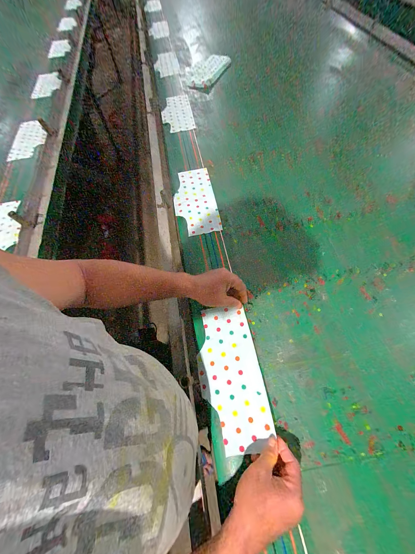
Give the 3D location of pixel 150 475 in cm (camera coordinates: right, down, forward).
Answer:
(-6.5, 22.6, 23.2)

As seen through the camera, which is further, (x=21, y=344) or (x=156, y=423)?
(x=156, y=423)

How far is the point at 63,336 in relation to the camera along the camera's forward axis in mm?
228

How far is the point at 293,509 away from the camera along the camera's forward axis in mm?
288

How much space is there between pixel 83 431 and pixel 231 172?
895 mm

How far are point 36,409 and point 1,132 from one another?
1.526 m

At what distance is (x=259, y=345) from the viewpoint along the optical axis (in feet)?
1.531

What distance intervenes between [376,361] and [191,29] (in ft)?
7.231

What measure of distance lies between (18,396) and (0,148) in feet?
4.412

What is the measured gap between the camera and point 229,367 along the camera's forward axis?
0.448 metres

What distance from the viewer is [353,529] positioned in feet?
1.100

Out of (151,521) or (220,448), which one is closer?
(151,521)

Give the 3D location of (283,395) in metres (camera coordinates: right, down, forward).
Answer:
(0.157, 0.245, 0.419)

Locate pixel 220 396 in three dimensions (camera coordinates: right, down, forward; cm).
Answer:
(2.6, 24.9, 42.4)

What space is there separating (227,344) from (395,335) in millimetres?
393

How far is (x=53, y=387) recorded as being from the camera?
0.190 m

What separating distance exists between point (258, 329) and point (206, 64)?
1.535m

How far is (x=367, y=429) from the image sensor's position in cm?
39.1

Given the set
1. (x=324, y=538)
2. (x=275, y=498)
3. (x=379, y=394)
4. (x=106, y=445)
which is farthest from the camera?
(x=379, y=394)

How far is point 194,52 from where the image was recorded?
1.354 meters

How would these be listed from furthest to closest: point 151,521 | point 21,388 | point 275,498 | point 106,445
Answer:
point 275,498, point 151,521, point 106,445, point 21,388

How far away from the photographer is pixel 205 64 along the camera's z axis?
1.176 meters
